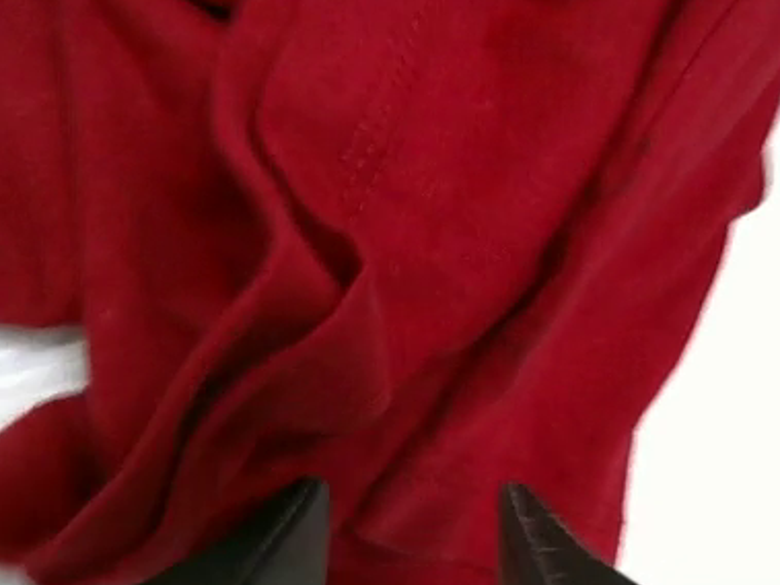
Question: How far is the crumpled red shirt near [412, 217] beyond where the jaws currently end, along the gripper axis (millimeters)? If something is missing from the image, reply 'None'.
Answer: Ignoring sideways offset, the crumpled red shirt near [412, 217] is ahead of the fingertips along the gripper's pointing direction by 36 millimetres.

